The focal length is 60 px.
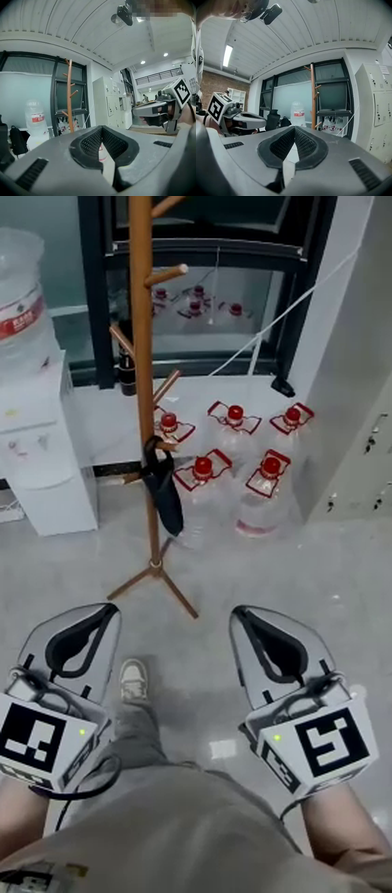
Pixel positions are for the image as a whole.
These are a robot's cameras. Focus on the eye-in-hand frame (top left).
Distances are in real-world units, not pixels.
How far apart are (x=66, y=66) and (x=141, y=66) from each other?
7848 mm

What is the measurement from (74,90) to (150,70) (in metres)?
8.179

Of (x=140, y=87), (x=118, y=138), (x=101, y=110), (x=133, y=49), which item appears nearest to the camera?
(x=118, y=138)

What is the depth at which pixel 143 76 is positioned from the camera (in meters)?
5.632

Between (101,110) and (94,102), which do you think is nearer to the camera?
(101,110)

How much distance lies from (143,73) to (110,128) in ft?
27.529

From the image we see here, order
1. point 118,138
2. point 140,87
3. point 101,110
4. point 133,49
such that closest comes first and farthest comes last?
point 118,138, point 101,110, point 133,49, point 140,87

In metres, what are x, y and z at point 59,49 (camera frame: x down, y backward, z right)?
(-1.200, -1.047, -0.969)

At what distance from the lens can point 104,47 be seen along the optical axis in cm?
148.0

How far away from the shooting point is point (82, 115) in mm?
1994

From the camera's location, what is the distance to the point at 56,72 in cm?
135.6

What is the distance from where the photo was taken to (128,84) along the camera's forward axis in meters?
4.841

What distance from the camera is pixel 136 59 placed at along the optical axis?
1.681m

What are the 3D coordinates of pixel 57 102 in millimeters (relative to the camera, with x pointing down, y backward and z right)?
(127, -1344, -1055)

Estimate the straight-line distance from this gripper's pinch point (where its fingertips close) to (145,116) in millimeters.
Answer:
124

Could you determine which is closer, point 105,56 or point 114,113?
point 114,113

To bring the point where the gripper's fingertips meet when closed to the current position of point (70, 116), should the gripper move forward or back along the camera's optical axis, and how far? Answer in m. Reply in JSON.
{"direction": "forward", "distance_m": 0.359}

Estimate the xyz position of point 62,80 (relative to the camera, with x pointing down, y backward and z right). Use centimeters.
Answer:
(-43.1, -128.9, -88.5)

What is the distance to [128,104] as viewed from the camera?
167.9 cm

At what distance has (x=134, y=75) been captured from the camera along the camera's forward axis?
6.421 m

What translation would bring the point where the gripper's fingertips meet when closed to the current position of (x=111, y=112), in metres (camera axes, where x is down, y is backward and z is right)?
(0.273, -1.149, 0.293)

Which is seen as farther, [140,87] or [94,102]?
[140,87]

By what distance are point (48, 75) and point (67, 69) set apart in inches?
24.55

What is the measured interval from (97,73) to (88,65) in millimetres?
408

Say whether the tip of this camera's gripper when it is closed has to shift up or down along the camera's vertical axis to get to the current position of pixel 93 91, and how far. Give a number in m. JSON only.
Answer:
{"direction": "up", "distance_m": 0.210}

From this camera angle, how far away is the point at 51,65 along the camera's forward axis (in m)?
1.206

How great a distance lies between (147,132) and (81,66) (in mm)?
3025
